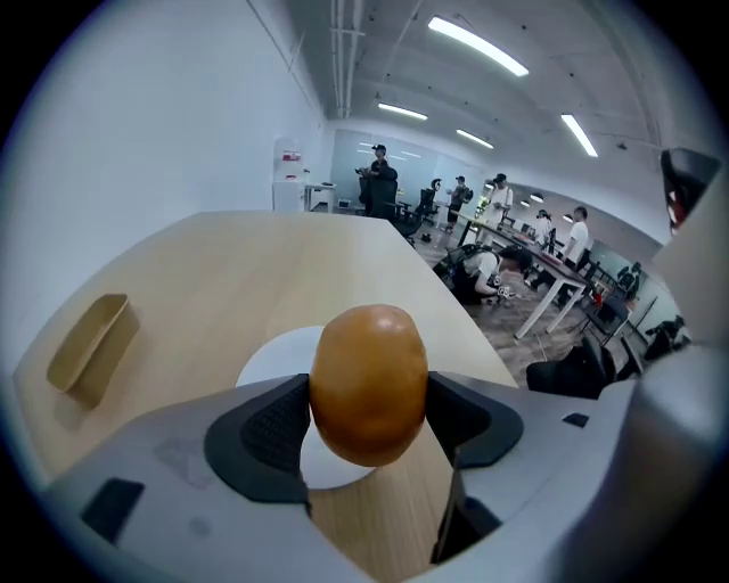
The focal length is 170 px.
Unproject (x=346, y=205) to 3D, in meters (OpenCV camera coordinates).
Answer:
(-0.547, -2.426, 4.579)

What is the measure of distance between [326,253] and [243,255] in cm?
19.2

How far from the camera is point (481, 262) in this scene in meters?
1.270

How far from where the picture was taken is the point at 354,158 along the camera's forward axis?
4007 millimetres

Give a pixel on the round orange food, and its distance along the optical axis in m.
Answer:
(368, 383), 0.063 m

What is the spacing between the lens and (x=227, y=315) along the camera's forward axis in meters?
0.195

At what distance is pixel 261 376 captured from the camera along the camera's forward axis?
0.415 ft

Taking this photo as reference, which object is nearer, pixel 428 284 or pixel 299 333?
pixel 299 333

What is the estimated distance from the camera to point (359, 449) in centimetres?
6.1

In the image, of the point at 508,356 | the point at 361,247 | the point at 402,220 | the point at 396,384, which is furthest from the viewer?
the point at 402,220

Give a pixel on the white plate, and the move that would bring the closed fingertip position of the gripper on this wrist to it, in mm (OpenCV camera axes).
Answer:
[270,355], offset (-98, 8, 35)

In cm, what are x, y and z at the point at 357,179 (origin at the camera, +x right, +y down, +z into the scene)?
(-25.2, -311.7, 431.3)

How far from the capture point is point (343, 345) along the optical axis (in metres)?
0.070

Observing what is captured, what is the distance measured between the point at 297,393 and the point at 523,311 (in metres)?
2.509

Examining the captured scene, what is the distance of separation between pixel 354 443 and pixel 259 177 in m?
1.763

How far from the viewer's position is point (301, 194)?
1.671 metres

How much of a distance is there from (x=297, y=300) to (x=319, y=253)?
17.7 cm

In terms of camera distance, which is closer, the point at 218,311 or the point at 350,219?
the point at 218,311

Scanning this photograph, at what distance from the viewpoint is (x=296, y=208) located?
1.673m
